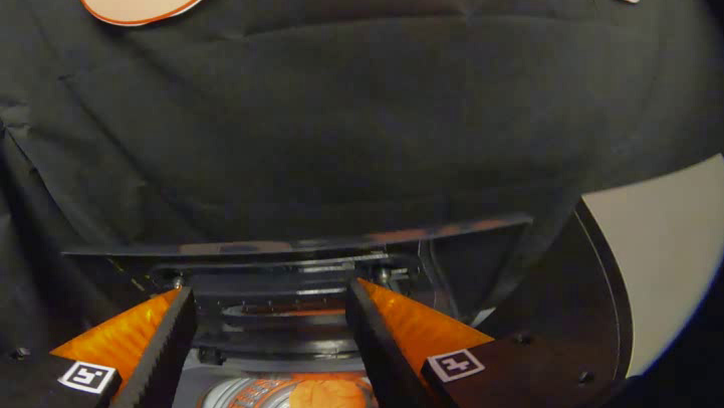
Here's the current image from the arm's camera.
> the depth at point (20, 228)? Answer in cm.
Roughly 41.3 centimeters.
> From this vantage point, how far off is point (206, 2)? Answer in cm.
It's 32.5 centimeters away.
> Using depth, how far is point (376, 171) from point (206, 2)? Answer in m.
approx 0.437 meters
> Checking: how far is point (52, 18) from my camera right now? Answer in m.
Roughly 0.264 meters from the viewpoint.
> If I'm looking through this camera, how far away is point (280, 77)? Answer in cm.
43.9 centimeters.
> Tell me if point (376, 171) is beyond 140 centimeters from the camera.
no
